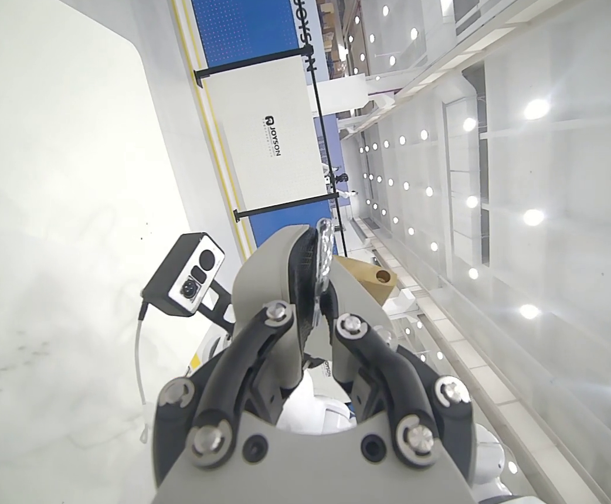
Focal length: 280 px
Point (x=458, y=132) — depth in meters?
4.98
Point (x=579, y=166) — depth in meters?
3.10
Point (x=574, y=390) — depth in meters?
3.74
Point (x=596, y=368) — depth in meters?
3.38
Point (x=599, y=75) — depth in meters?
2.62
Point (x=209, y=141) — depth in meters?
2.71
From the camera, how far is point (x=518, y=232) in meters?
4.24
